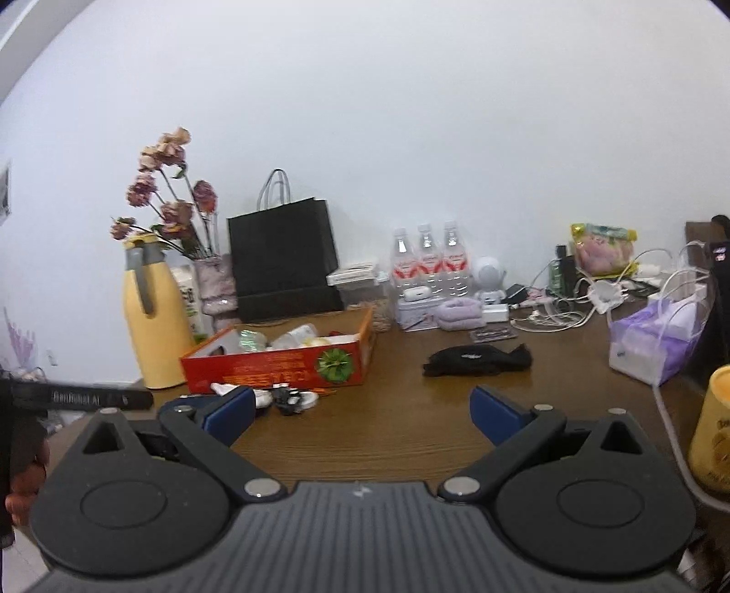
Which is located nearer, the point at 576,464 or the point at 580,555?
the point at 580,555

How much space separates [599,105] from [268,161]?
36.36 inches

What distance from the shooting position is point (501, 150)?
0.728 metres

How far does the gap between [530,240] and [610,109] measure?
477 millimetres

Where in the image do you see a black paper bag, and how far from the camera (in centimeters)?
(283,260), 76.4 centimeters

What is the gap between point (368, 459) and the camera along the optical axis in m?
0.320

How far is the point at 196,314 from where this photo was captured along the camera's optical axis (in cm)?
79.9

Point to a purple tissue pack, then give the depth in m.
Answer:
[653, 335], 0.305 m

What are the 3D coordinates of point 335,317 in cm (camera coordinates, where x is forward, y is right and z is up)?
(71.4, -6.3, -2.6)

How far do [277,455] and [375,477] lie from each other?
12.0 cm

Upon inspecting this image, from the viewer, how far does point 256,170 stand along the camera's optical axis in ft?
2.727

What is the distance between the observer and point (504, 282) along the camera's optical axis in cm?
79.4

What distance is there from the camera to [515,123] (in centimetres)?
70.4

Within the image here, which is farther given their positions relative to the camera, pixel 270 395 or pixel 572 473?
pixel 270 395

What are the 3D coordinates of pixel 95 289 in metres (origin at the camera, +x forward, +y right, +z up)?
(1.019, -1.050, 0.061)

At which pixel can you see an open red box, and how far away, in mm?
(274, 372), 513 mm

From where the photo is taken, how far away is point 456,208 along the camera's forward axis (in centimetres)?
78.0

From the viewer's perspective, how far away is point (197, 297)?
79.7 centimetres

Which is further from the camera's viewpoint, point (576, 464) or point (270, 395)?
point (270, 395)

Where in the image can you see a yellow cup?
(712, 438)

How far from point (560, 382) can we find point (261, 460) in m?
0.378

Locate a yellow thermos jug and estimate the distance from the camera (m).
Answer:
(153, 315), 0.562 m
